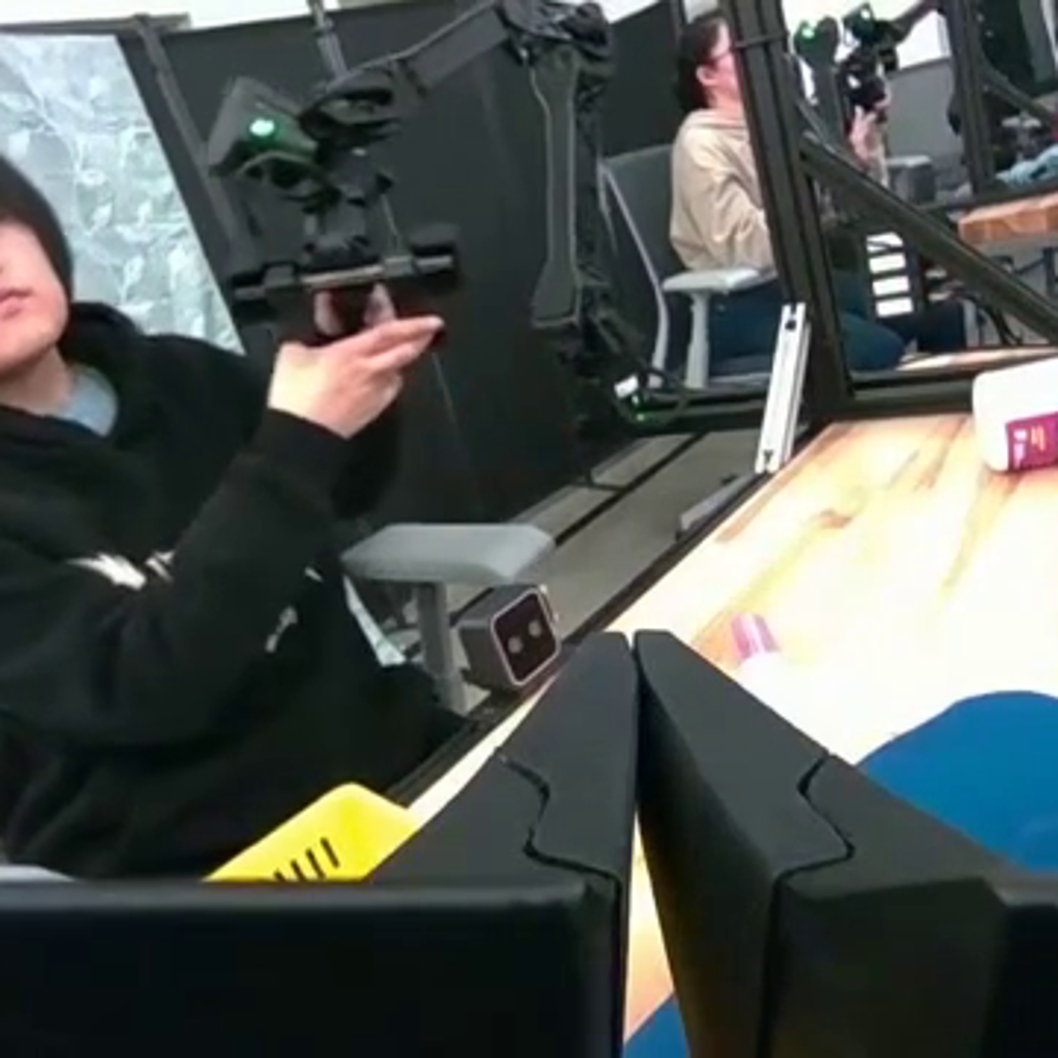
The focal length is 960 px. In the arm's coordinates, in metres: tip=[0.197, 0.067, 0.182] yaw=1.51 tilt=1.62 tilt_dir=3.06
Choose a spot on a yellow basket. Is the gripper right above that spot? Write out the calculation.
Yellow basket: at (348, 833)
Going straight down, the gripper lands: below the picture
Gap right in the picture ≈ -0.140 m
Gap up in the picture ≈ 0.222 m
Picture right, in the arm's axes = (cos(yaw), sin(yaw)) = (cos(1.51), sin(1.51)) = (0.061, 0.998)
Picture up, in the arm's axes = (-sin(yaw), cos(yaw)) = (-0.998, 0.061)
Move = gap right · picture right + gap up · picture up = -0.140 · (0.061, 0.998) + 0.222 · (-0.998, 0.061) = (-0.230, -0.126) m
New position = tip + move = (0.197, 0.067) + (-0.230, -0.126) = (-0.033, -0.059) m
Length of the move = √((-0.230)² + (-0.126)²) = 0.262 m
Lined up (within 0.02 m)? 0.262 ≥ 0.02, so no
